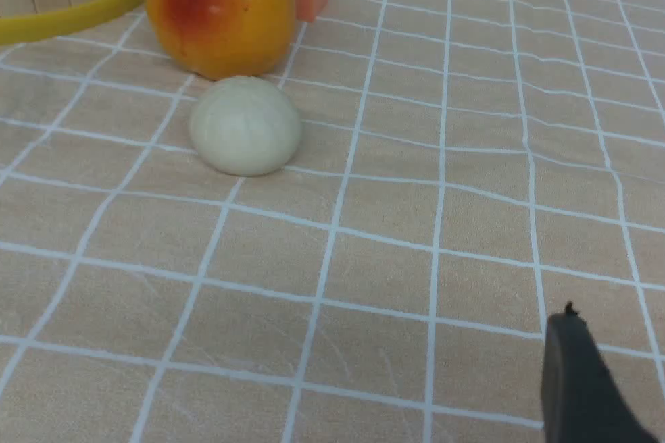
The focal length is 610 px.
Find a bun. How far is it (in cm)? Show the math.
Pixel: (244, 125)
Opposite edges: (188, 126), (302, 126)
Apparent span = 302 - 188 = 114 px
Physical span ≈ 5.3 cm
Distance = focal length × physical span / apparent span = 610 × 5.3 / 114 = 28.4 cm
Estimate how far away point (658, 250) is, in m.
0.306
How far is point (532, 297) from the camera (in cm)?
27.3
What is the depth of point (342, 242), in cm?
27.7
